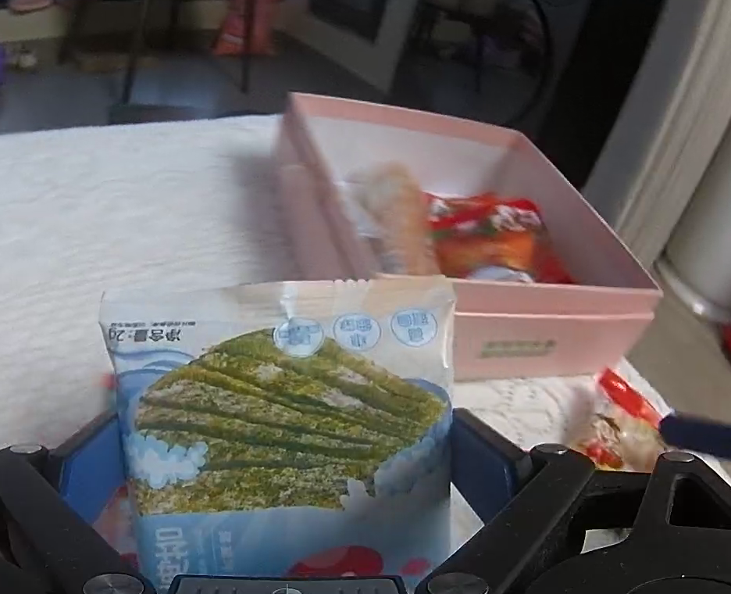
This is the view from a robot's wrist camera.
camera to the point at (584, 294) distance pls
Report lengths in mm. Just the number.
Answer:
306
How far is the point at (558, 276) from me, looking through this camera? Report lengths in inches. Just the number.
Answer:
14
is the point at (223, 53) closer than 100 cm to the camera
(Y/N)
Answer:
N
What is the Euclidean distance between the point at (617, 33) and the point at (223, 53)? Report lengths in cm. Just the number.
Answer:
146
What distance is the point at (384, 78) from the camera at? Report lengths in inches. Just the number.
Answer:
81
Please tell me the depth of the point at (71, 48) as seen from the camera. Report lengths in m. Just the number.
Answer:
1.72
